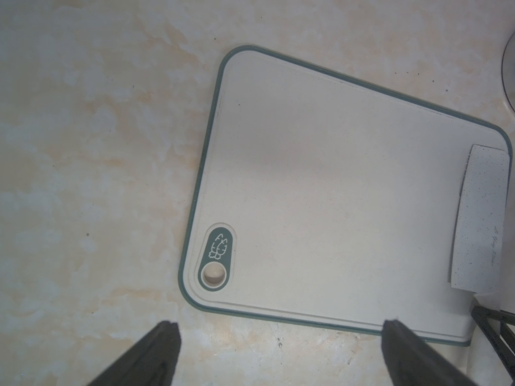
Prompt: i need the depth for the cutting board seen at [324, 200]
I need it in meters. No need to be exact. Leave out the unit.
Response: 0.26

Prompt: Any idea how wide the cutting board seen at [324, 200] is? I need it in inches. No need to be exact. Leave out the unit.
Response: 11

